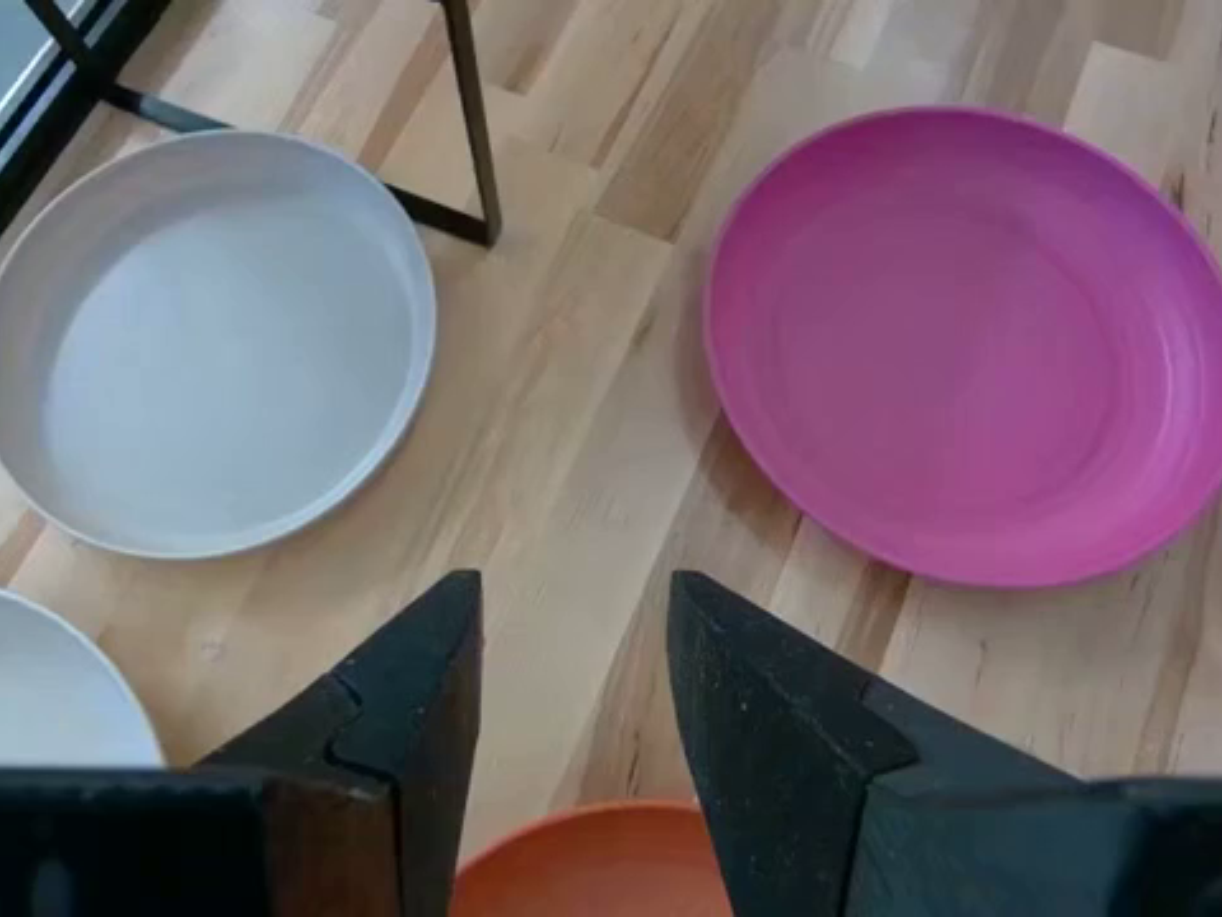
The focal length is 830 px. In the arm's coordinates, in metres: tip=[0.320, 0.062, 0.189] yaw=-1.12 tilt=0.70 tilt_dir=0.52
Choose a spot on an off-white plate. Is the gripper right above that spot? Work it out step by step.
Off-white plate: at (204, 345)
Spot straight below the gripper: (575, 709)
Offset right in the picture ~ -0.151 m
Offset up in the picture ~ 0.147 m
Picture right, in the arm's axes = (cos(yaw), sin(yaw)) = (cos(-1.12), sin(-1.12)) = (0.436, -0.900)
Picture up, in the arm's axes = (-sin(yaw), cos(yaw)) = (0.900, 0.436)
Move = offset right * picture right + offset up * picture up = -0.151 * (0.436, -0.900) + 0.147 * (0.900, 0.436) = (0.066, 0.200) m
Goal = tip + move = (0.320, 0.062) + (0.066, 0.200) = (0.386, 0.262) m
Distance to move = sqrt(0.066**2 + 0.200**2) = 0.211 m
Lined up (within 0.02 m)? 0.211 >= 0.02, so no
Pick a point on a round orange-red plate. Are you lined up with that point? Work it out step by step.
Round orange-red plate: at (617, 857)
Spot straight below the gripper: (575, 709)
Offset right in the picture ~ 0.013 m
Offset up in the picture ~ -0.047 m
Picture right, in the arm's axes = (cos(yaw), sin(yaw)) = (cos(-1.12), sin(-1.12)) = (0.436, -0.900)
Picture up, in the arm's axes = (-sin(yaw), cos(yaw)) = (0.900, 0.436)
Move = offset right * picture right + offset up * picture up = 0.013 * (0.436, -0.900) + (-0.047) * (0.900, 0.436) = (-0.037, -0.032) m
Goal = tip + move = (0.320, 0.062) + (-0.037, -0.032) = (0.283, 0.030) m
Distance to move = sqrt((-0.037)**2 + (-0.032)**2) = 0.049 m
Lined up (within 0.02 m)? 0.049 >= 0.02, so no
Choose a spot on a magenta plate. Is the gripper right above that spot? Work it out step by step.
Magenta plate: at (973, 319)
Spot straight below the gripper: (575, 709)
Offset right in the picture ~ 0.165 m
Offset up in the picture ~ 0.149 m
Picture right, in the arm's axes = (cos(yaw), sin(yaw)) = (cos(-1.12), sin(-1.12)) = (0.436, -0.900)
Picture up, in the arm's axes = (-sin(yaw), cos(yaw)) = (0.900, 0.436)
Move = offset right * picture right + offset up * picture up = 0.165 * (0.436, -0.900) + 0.149 * (0.900, 0.436) = (0.206, -0.084) m
Goal = tip + move = (0.320, 0.062) + (0.206, -0.084) = (0.526, -0.022) m
Distance to move = sqrt(0.206**2 + (-0.084)**2) = 0.222 m
Lined up (within 0.02 m)? 0.222 >= 0.02, so no
